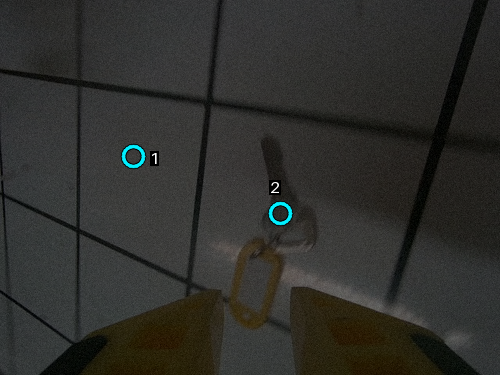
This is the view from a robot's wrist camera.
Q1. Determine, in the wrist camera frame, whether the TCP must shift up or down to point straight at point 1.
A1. The gripper should go up.

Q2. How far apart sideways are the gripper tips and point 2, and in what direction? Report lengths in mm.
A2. Probably 12 mm right.

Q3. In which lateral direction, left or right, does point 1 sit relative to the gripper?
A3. The answer is left.

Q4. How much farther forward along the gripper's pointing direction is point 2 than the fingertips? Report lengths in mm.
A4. 55 mm from the fingertips.

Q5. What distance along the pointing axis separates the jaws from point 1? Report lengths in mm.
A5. Looks like 101 mm.

